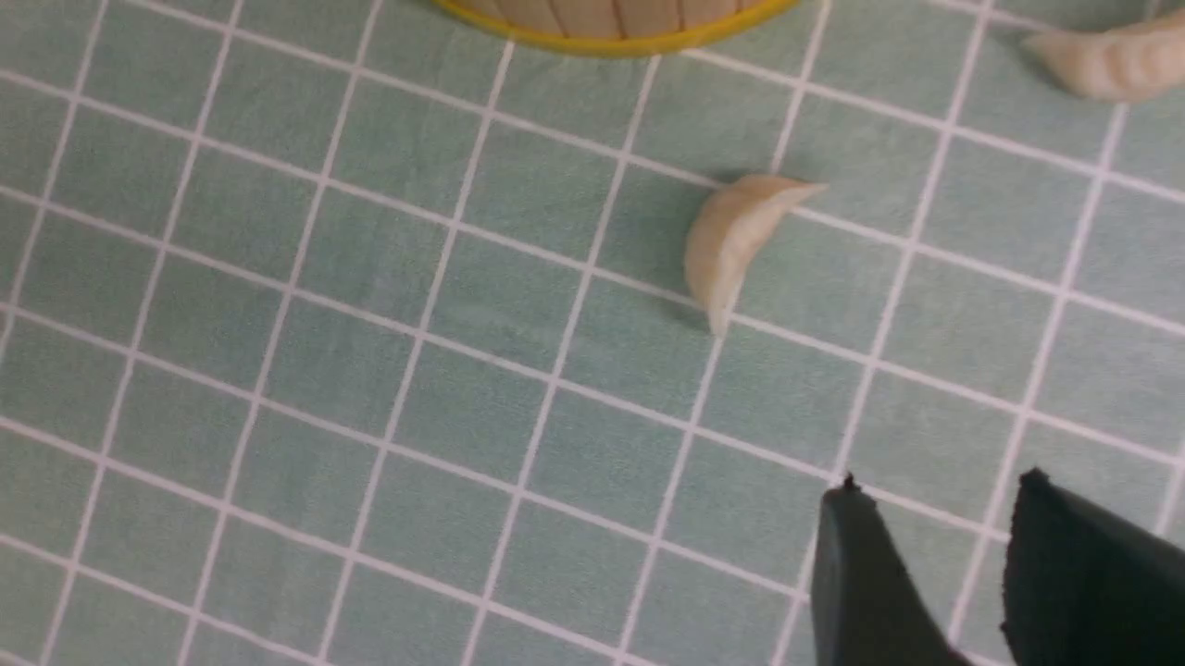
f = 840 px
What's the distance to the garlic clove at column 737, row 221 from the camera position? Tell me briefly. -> Around 24.9cm.
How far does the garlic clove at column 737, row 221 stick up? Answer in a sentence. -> Its top is 2.9cm up.
